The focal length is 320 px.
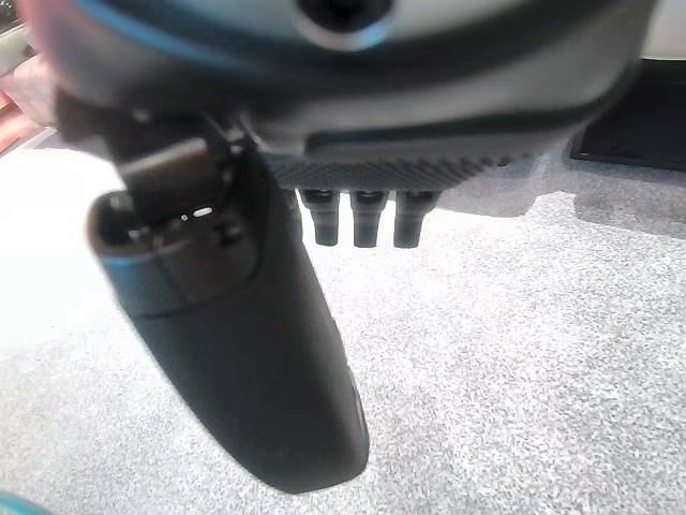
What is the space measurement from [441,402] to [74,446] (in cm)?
57.6

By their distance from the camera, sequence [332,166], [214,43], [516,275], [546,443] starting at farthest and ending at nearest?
1. [516,275]
2. [546,443]
3. [332,166]
4. [214,43]

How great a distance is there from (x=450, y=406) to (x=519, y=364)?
0.344ft

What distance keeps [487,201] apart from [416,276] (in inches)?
8.65

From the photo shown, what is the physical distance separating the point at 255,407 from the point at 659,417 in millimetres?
468

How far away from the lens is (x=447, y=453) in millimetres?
378

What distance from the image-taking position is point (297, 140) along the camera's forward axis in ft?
0.185

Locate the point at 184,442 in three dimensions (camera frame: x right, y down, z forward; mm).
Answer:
(-233, 254, 472)

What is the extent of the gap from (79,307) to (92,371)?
213mm

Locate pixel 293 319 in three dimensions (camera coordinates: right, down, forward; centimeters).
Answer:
(-1.1, 1.1, 6.9)

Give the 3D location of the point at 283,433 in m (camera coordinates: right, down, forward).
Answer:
(-0.015, 0.040, 0.079)

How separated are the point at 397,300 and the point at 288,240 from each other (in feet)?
1.576

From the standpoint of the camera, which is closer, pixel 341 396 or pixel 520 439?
pixel 341 396

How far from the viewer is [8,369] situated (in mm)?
660

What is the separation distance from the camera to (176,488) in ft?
1.424

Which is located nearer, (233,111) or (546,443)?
(233,111)

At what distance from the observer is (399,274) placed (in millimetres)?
566

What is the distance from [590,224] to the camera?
1.724 ft

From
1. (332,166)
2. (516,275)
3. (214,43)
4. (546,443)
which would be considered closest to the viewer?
(214,43)

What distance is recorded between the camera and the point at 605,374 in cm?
38.3

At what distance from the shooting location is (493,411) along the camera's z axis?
391 millimetres

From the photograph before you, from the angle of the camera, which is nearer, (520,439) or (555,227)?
(520,439)

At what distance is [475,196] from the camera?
0.639m
